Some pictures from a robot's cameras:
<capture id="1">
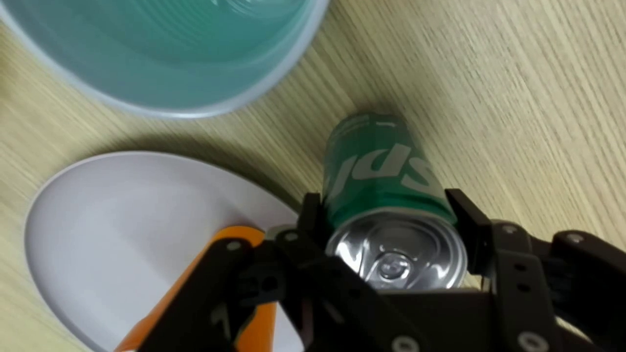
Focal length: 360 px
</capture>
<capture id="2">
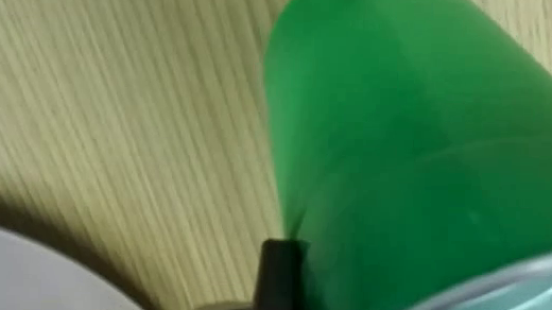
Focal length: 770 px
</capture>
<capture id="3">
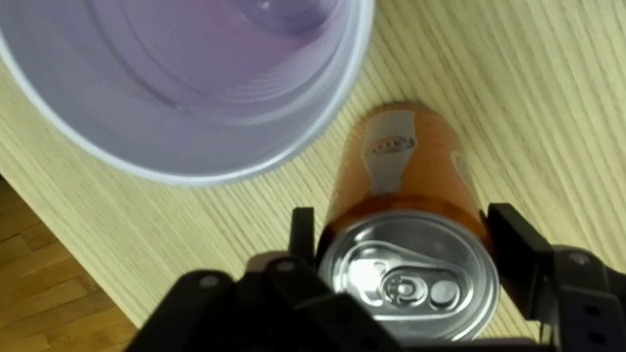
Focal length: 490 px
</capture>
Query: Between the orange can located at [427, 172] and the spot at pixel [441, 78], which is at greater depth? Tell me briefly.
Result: The spot at pixel [441, 78], it's more distant.
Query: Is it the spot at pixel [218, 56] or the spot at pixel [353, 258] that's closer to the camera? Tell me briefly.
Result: Going with the spot at pixel [353, 258].
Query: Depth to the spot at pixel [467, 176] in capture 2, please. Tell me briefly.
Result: It's 0.135 metres away.
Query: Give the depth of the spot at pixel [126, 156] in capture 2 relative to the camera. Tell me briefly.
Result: Approximately 0.275 metres.
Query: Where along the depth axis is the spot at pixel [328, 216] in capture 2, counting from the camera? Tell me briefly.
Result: The camera is 0.150 metres from the spot at pixel [328, 216] in capture 2.
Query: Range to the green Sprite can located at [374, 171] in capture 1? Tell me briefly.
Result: Depth: 0.145 metres.
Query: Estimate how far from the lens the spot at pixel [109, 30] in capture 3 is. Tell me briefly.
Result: 0.146 metres.
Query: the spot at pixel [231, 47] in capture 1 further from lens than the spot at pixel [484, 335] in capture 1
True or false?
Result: true
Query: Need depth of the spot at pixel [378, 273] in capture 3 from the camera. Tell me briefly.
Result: About 0.142 metres.
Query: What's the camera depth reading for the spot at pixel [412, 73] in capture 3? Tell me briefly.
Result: I'd estimate 0.220 metres.
